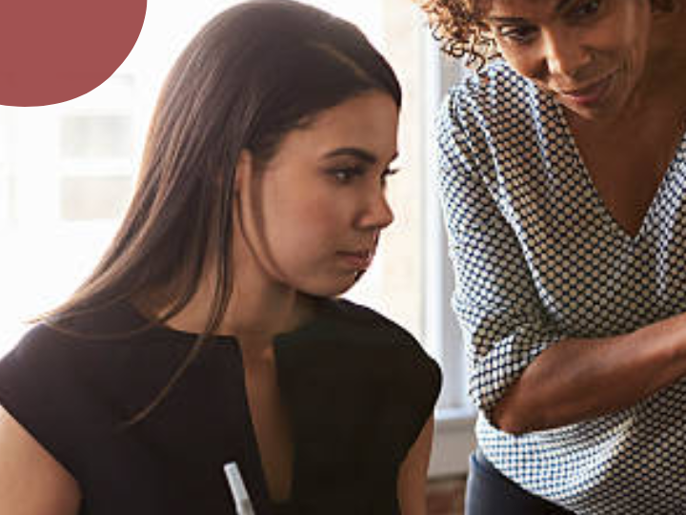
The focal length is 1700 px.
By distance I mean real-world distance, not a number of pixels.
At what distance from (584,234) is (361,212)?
45 centimetres

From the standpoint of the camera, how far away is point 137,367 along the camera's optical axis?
1695mm

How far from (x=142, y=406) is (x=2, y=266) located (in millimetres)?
1811

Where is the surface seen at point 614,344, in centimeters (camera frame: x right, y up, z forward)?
(30, -10, 191)

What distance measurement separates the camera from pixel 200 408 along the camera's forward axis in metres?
1.72

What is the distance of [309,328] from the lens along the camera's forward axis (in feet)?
6.14

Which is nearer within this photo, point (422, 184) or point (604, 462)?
point (604, 462)

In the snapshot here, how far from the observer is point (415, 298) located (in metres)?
3.91

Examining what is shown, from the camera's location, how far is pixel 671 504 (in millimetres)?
2024

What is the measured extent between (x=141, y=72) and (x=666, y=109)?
5.53ft

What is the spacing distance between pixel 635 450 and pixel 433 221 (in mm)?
1915

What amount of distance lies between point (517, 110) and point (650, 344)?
1.25 ft

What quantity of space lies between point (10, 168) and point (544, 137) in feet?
5.31

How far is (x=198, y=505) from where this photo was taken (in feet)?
5.49

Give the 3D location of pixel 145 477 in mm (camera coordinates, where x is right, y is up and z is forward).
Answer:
(-191, -212, 1657)

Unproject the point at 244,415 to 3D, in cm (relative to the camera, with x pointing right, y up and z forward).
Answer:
(-10, -16, 174)

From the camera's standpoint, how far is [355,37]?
5.78 ft

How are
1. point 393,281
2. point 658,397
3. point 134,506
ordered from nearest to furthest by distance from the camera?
point 134,506, point 658,397, point 393,281

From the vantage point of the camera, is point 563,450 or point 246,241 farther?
point 563,450

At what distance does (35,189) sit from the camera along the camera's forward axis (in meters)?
3.44

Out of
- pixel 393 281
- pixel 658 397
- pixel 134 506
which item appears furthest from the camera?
pixel 393 281

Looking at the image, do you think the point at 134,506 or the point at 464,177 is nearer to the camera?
the point at 134,506

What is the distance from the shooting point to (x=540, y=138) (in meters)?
2.08
